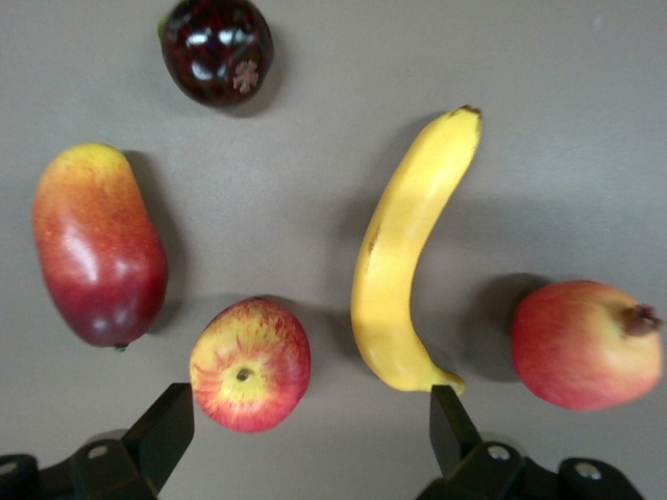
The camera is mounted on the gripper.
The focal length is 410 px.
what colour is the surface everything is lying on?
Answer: plain grey
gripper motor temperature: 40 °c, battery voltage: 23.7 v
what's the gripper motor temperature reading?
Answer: 40 °c
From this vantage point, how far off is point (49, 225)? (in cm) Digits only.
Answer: 21.8
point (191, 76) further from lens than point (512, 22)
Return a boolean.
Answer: false
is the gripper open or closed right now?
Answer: the gripper is open, with its two fingers spread apart.
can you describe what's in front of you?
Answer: there are five pieces of fruit spread out on a plain grey surface: a banana, a mango, an apple, what looks like a pomegranate and a dark, shiny round one at the top. two black gripper fingers poke in from the bottom of the view.
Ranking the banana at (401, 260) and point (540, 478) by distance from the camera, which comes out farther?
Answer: banana at (401, 260)
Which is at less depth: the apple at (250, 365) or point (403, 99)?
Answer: apple at (250, 365)
